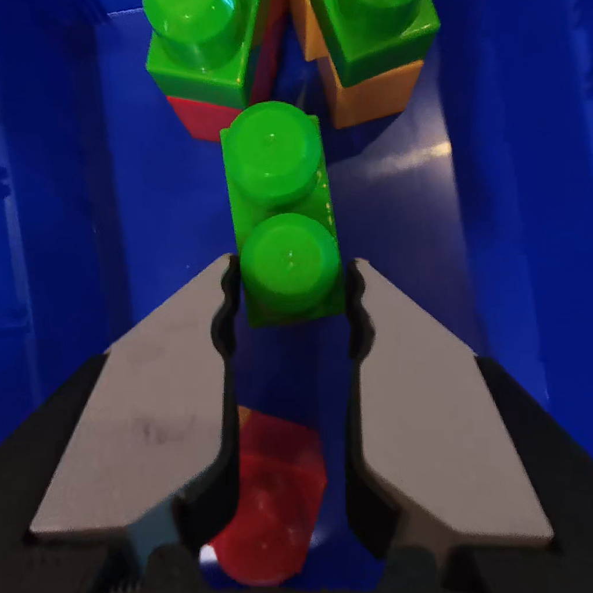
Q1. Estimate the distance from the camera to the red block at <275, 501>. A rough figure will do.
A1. 13 centimetres.

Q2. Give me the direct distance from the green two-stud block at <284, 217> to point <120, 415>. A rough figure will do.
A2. 7 centimetres.

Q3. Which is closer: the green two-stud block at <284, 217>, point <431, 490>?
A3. Point <431, 490>.

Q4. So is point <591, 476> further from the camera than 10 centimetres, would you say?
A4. No.

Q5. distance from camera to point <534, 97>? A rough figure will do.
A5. 18 centimetres.

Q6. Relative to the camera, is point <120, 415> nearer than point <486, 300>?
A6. Yes.

